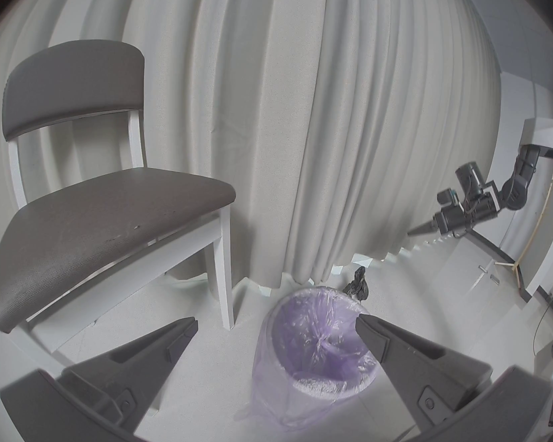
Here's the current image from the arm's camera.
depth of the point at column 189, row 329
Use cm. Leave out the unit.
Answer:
7.8
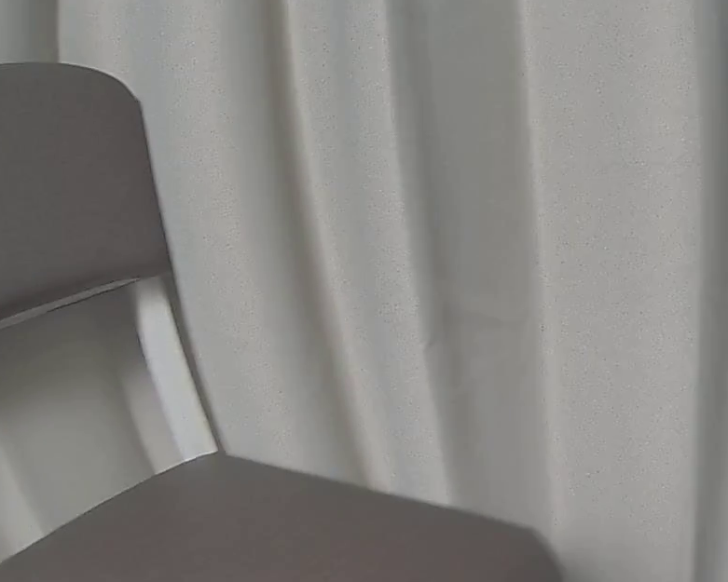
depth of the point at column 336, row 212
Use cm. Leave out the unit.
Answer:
37.4
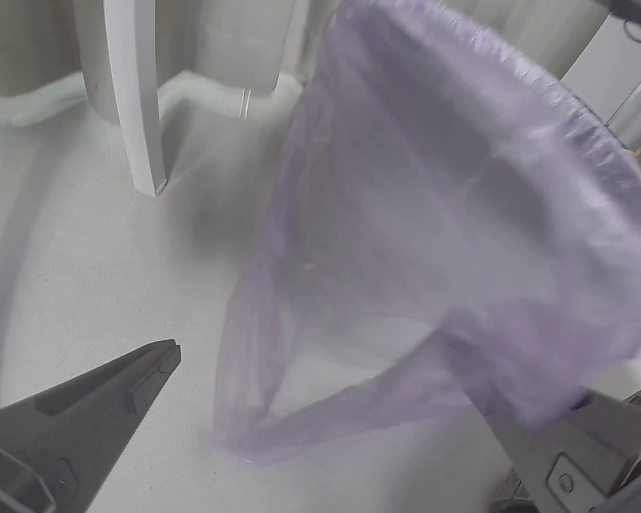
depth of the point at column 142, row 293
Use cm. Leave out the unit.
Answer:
22.2
